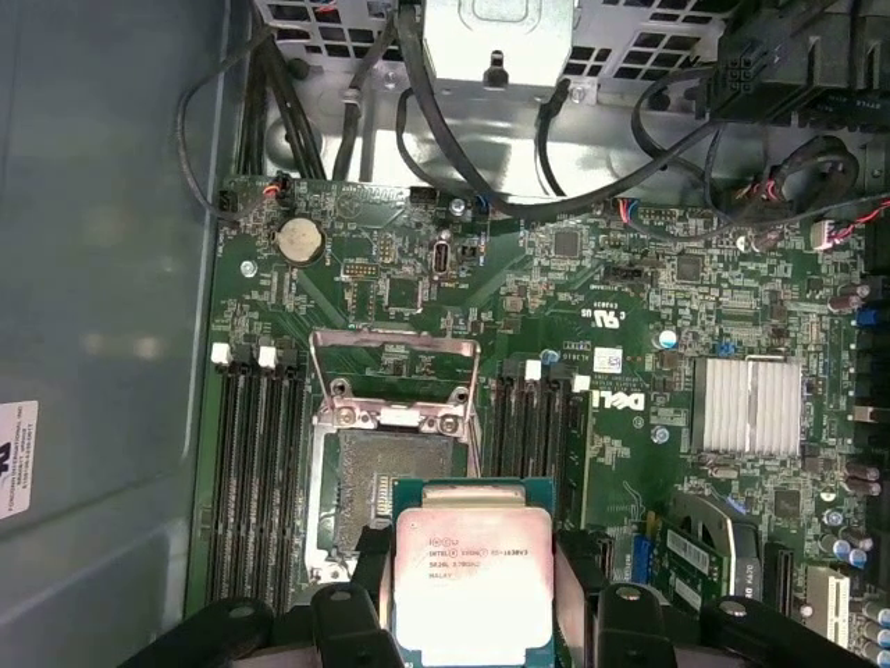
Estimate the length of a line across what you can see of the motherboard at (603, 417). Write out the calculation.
Real span ≈ 30.3 cm
Edges: (204, 392), (852, 434)
Span in pixels = √((852 − 204)² + (434 − 392)²) = 649 px
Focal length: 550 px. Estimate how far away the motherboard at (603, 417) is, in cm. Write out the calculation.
Depth = focal length × real span ÷ span in pixels = 550 × 30.3 ÷ 649 = 25.7 cm
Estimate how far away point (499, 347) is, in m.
0.257
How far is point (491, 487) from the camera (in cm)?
15.4
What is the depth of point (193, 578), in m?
0.249
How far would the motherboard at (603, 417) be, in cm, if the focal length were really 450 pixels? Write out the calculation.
Depth = focal length × real span ÷ span in pixels = 450 × 30.3 ÷ 649 = 21.0 cm
